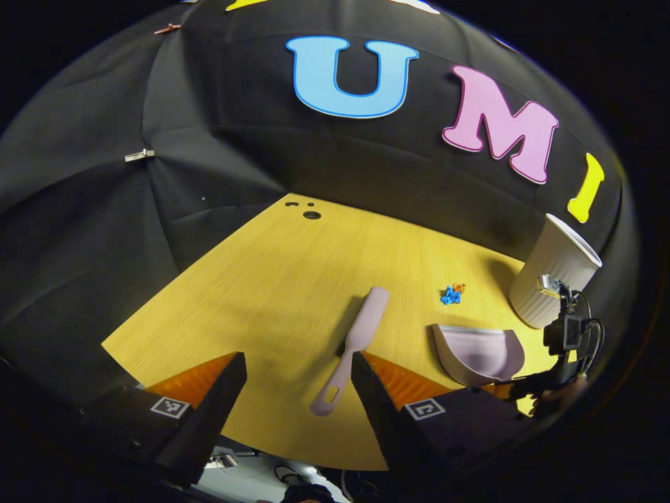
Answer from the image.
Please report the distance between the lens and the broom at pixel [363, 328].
The broom at pixel [363, 328] lies at roughly 290 millimetres from the camera.

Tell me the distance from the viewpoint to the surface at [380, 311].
The estimated depth of the surface at [380, 311] from the camera is 323 millimetres.

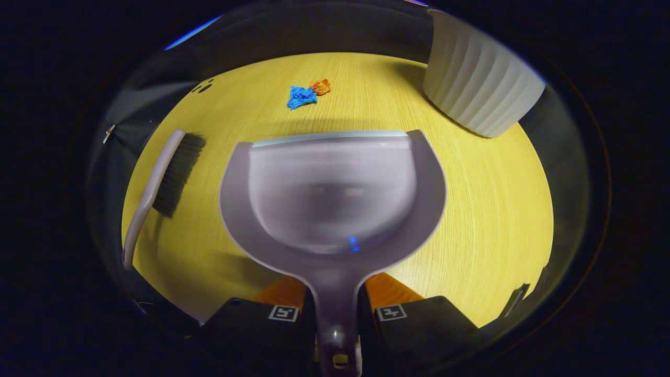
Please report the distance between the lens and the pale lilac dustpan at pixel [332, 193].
The pale lilac dustpan at pixel [332, 193] lies at roughly 161 millimetres from the camera.

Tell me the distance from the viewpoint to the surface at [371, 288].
The estimated depth of the surface at [371, 288] from the camera is 95 millimetres.

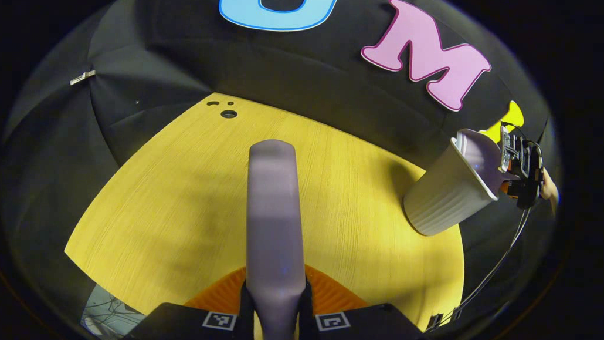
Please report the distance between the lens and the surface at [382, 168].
The surface at [382, 168] lies at roughly 591 millimetres from the camera.

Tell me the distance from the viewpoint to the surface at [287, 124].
The estimated depth of the surface at [287, 124] from the camera is 599 millimetres.

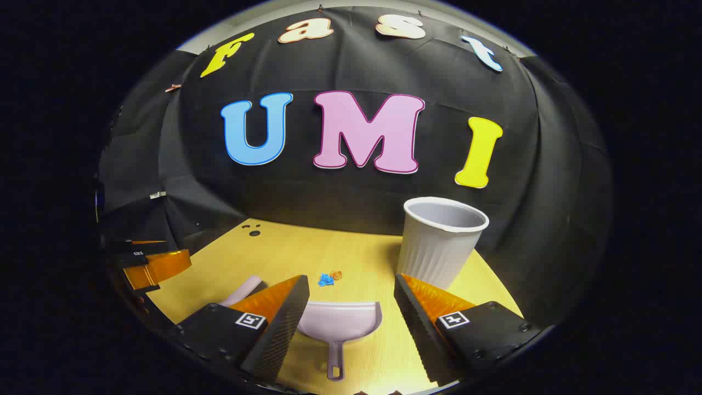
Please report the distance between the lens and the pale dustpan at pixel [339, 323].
The pale dustpan at pixel [339, 323] lies at roughly 309 millimetres from the camera.

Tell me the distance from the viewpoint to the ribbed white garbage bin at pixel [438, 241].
The estimated depth of the ribbed white garbage bin at pixel [438, 241] from the camera is 325 millimetres.

